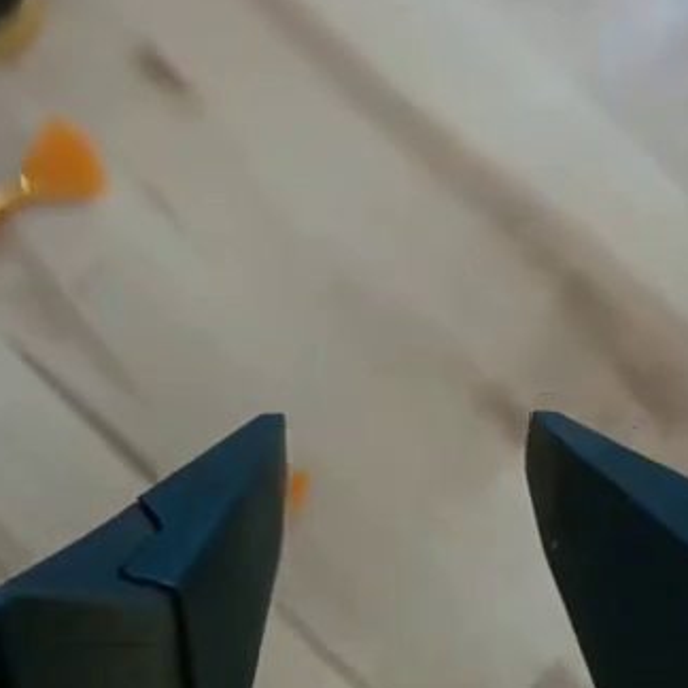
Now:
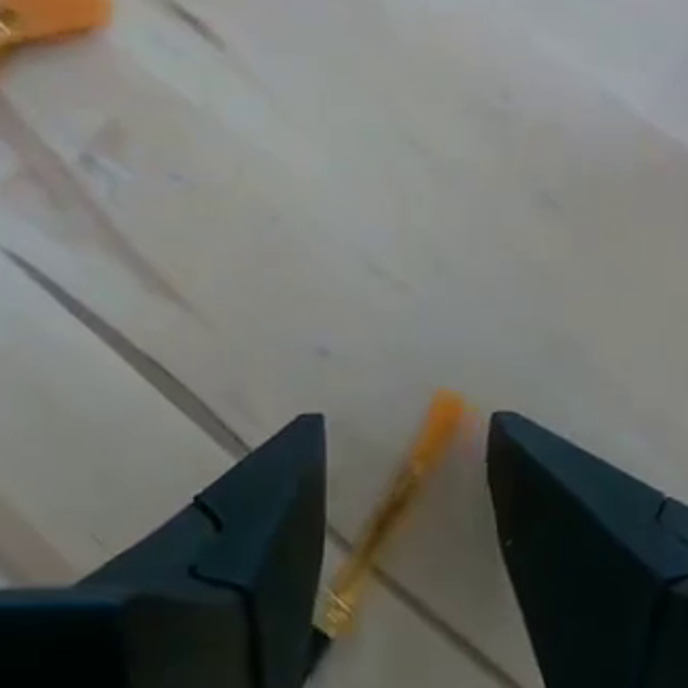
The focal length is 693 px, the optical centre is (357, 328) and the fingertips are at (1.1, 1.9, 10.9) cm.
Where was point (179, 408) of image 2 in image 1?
[124, 463]
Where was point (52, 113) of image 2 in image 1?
[55, 250]
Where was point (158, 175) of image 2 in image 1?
[127, 304]
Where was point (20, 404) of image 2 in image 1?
[10, 450]
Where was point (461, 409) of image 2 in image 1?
[306, 483]
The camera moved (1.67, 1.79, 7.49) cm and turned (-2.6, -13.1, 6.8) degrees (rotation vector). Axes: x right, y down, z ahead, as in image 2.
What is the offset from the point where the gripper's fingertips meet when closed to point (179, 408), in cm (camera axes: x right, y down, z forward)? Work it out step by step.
Match in image 1: (124, 463)
Lens distortion: small
With the camera's turn undone = (124, 463) rotated by (2.6, 13.1, -6.8) degrees = (306, 441)
Parallax in x = 306 − 179 = 127 px
Pixels from centre = 306 − 357 = -51 px
Depth = (focal length × move right − pixels from centre × move ahead) ÷ parallax = (693 × 1.67 − (-51) × 7.49) ÷ 127 = (1157.31 − (-381.99)) ÷ 127 = 1539.3 ÷ 127 = 12.1 cm
Right of the camera = (x − centre x) × depth ÷ focal length = (179 − 357) × 12.1 ÷ 693 = -3.1 cm
Down from the camera = (y − centre y) × depth ÷ focal length = (408 − 328) × 12.1 ÷ 693 = 1.4 cm
From the fingertips = (right, down, depth) − fingertips = (-3.1, 1.4, 12.1) − (1.1, 1.9, 10.9) = (-4.2, -0.5, 1.2) cm
If I closed now, would that point be between the fingertips? maybe
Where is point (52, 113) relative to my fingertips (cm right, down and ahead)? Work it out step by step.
Match in image 1: (55, 250)
Lens distortion: small
With the camera's turn undone = (55, 250) rotated by (2.6, 13.1, -6.8) degrees = (220, 249)
Parallax in x = 220 − 52 = 168 px
Pixels from centre = 220 − 357 = -137 px
Depth = (focal length × move right − pixels from centre × move ahead) ÷ parallax = (693 × 1.67 − (-137) × 7.49) ÷ 168 = (1157.31 − (-1026.13)) ÷ 168 = 2183.44 ÷ 168 = 13.0 cm
Right of the camera = (x − centre x) × depth ÷ focal length = (52 − 357) × 13.0 ÷ 693 = -5.7 cm
Down from the camera = (y − centre y) × depth ÷ focal length = (113 − 328) × 13.0 ÷ 693 = -4.0 cm
From the fingertips = (right, down, depth) − fingertips = (-5.7, -4.0, 13.0) − (1.1, 1.9, 10.9) = (-6.8, -5.9, 2.1) cm
If I closed now, would that point be between the fingertips? no
